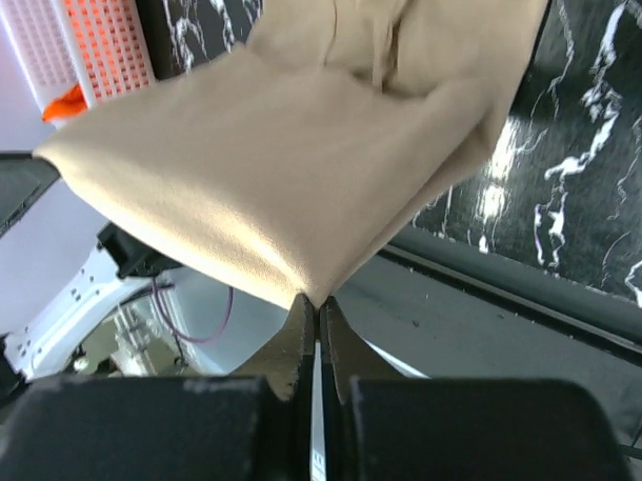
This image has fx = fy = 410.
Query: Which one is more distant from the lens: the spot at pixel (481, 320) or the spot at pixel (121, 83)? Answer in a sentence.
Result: As for the spot at pixel (481, 320) and the spot at pixel (121, 83), the farther away is the spot at pixel (121, 83).
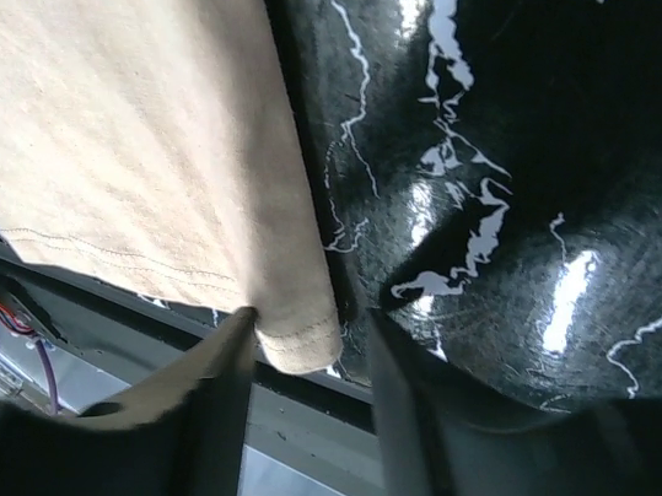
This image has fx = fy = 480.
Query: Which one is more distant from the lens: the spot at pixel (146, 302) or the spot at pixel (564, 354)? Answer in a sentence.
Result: As for the spot at pixel (146, 302) and the spot at pixel (564, 354), the farther away is the spot at pixel (146, 302).
